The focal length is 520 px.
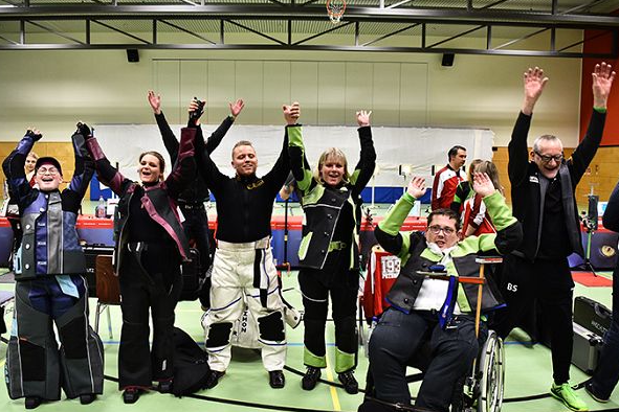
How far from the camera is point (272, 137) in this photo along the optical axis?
14.5m

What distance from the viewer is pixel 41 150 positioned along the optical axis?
15.3m

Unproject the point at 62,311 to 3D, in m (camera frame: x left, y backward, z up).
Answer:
(1.38, -2.82, -0.59)

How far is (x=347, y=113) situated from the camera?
1571 cm

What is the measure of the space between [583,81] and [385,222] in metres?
15.9

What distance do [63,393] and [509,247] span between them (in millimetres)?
2632

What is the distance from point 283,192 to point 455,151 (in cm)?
188

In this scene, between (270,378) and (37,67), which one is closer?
(270,378)

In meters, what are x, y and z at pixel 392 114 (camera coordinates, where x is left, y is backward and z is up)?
(-2.51, -15.77, 2.78)

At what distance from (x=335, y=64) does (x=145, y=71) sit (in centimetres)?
578

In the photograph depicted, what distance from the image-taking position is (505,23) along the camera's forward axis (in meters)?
12.0

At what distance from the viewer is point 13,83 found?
15549 millimetres

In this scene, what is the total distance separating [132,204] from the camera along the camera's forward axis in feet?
9.44

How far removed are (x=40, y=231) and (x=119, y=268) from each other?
0.46 metres

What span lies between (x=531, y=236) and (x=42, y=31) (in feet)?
51.6

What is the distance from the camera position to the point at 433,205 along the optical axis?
16.3ft

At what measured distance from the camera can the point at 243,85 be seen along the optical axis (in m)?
15.5

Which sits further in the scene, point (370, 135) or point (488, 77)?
point (488, 77)

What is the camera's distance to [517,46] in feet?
52.3

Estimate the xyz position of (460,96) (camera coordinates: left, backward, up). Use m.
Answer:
(-4.58, -15.87, 3.33)

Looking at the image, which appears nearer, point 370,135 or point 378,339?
point 378,339

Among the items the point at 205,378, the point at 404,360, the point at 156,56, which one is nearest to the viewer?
the point at 404,360

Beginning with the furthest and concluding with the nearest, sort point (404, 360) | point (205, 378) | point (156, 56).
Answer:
point (156, 56) > point (205, 378) > point (404, 360)
